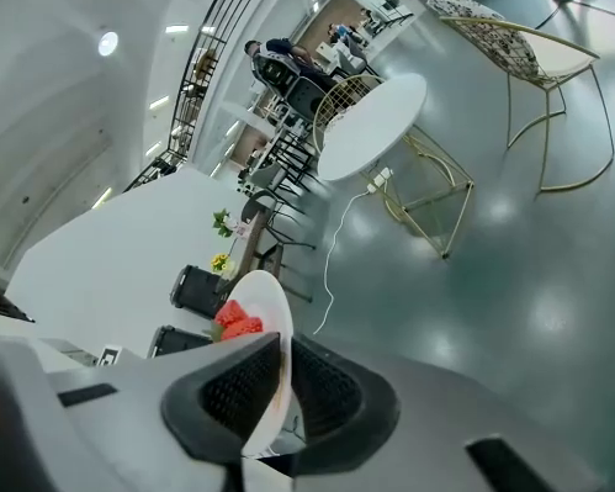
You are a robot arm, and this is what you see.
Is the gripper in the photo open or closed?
The gripper looks closed or nearly closed, with its two black fingers close together.
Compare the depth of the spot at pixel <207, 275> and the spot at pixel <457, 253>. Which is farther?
spot at pixel <207, 275>
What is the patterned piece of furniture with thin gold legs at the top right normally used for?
Sitting on
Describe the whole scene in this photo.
A gripper reaches into a large, bright indoor space with a smooth grey-green floor, seen at a tilted angle. There are white round tables, chairs with gold frames, dark chairs and some flowers. People are seated in the background.
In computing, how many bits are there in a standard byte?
A standard byte has eight bits.
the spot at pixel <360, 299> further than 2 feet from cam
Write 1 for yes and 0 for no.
1
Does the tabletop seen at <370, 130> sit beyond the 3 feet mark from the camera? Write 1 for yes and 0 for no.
0
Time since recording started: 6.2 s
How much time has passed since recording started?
6.2 s
